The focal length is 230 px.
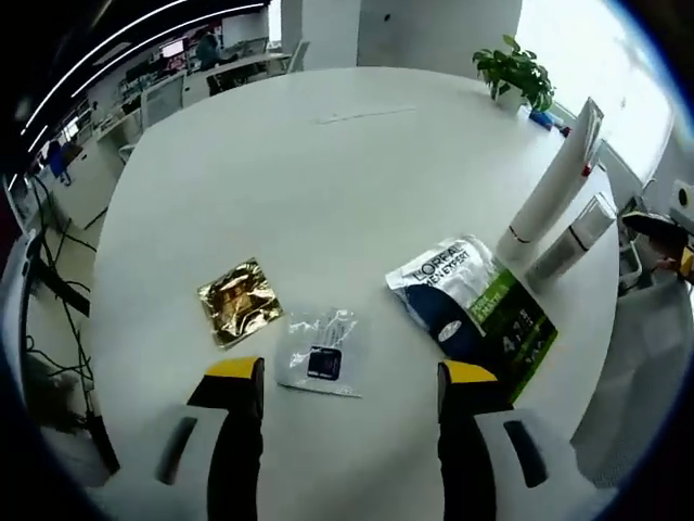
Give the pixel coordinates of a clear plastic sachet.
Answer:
(320, 350)

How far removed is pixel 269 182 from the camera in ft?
0.84

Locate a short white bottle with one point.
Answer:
[573,240]

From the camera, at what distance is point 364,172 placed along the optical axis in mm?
271

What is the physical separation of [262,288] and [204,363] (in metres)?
0.08

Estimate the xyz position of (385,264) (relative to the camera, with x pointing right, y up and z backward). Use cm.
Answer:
(3.0, -0.4, -19.8)

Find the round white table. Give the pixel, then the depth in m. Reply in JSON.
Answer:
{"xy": [325, 185], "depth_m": 0.254}

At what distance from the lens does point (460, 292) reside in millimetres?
179

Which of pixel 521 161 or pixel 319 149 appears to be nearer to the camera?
pixel 319 149

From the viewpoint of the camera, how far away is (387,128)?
1.152ft

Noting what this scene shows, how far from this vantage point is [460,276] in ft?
0.61

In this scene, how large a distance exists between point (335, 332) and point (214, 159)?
1.080ft

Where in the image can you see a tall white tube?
(553, 185)

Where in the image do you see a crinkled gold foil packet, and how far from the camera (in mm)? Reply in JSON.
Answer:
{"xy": [239, 301], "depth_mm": 174}

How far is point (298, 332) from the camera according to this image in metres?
0.16

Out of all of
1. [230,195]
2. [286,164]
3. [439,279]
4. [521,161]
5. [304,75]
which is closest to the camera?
[439,279]

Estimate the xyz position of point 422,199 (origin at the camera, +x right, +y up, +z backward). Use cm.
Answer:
(8.1, 7.0, -24.8)

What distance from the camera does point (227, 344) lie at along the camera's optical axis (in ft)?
0.50

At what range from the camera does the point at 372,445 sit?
0.390 feet

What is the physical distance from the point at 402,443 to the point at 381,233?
0.594 feet

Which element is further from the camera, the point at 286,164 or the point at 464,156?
the point at 464,156

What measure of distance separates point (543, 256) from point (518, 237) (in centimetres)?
3.3
